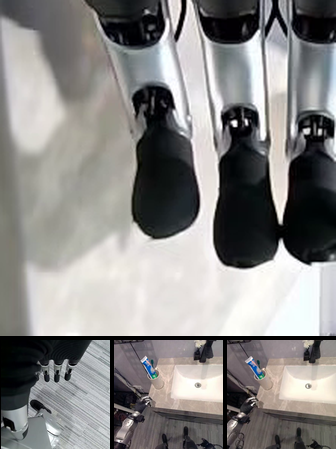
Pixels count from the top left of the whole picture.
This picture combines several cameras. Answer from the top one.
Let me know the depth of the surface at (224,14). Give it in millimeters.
I'd estimate 116 mm.
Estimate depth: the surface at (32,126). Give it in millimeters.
Around 146 mm.
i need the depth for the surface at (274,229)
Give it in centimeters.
Somewhere near 12.6 cm.
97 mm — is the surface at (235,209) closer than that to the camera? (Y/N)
N
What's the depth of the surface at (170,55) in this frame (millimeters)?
The depth is 127 mm.
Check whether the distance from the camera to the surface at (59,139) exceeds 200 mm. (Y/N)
N
